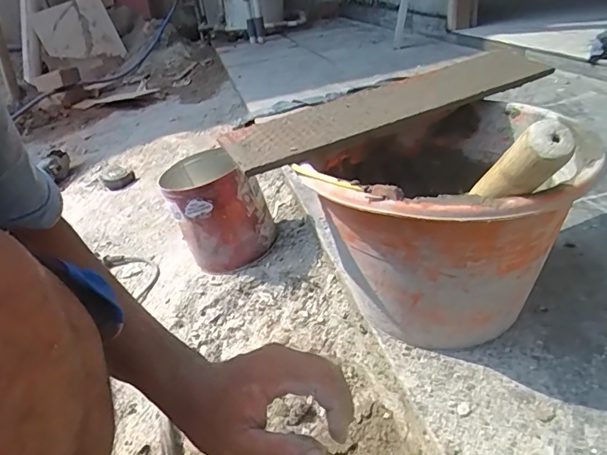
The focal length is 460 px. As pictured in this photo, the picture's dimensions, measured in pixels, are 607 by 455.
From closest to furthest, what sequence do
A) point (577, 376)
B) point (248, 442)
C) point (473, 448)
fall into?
point (248, 442) < point (473, 448) < point (577, 376)

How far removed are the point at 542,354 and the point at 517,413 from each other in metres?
0.082

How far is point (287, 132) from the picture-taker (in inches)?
19.26

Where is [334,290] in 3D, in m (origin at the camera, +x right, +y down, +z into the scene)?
(0.045, 0.089, 0.653)

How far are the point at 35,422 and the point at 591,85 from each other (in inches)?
55.58

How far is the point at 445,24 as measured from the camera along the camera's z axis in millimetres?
1863

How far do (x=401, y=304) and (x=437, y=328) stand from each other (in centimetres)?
4.4

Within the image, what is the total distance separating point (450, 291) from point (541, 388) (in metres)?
0.125

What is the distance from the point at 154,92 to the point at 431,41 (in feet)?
4.042

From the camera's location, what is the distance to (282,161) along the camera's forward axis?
45.0 cm

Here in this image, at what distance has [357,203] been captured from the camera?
15.02 inches

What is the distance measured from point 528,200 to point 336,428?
8.40 inches

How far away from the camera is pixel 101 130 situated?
6.026 feet

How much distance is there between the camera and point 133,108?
1961 millimetres

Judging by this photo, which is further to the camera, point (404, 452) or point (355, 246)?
point (404, 452)

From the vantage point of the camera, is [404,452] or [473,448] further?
[404,452]

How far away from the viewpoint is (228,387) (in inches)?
11.73

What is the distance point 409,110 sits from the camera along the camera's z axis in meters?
0.488

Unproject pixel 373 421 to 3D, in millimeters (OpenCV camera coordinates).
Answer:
(81, 222, 528)

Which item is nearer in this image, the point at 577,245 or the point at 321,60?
the point at 577,245

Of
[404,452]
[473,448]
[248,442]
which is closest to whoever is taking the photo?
[248,442]

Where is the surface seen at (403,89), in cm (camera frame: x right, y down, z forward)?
(11.9, -16.5, 55.0)

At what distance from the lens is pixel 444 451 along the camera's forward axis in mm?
387
